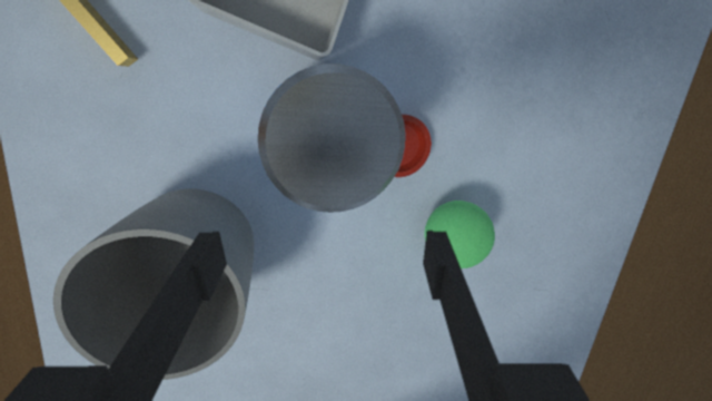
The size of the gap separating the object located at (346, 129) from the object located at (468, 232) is 3.1 inches.
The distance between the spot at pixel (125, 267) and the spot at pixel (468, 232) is 10.2 inches.
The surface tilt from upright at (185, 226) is 1°.
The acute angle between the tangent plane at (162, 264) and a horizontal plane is 0°.
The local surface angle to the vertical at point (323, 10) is 90°.
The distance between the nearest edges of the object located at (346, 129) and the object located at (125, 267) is 2.2 inches.
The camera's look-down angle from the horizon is 69°.
